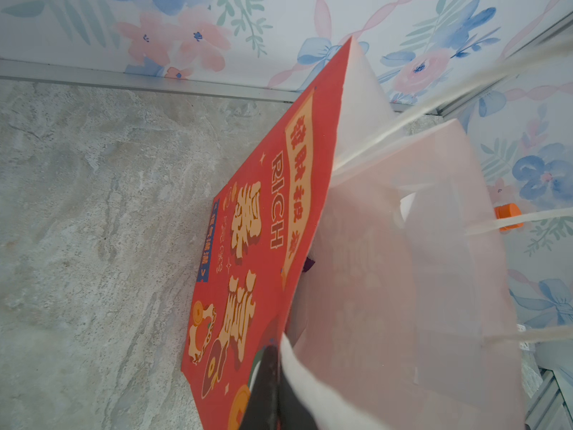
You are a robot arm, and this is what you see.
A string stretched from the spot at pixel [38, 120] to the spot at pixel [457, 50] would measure 29.8 in.
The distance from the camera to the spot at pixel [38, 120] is 10.8 in.
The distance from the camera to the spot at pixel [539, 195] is 24.6 in.
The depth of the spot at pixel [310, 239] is 3.7 in.
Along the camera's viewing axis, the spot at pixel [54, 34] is 11.1 in out.
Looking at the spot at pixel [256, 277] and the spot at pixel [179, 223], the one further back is the spot at pixel [179, 223].
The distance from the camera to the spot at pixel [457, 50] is 21.5 in.
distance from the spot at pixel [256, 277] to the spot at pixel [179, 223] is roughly 9.0 in
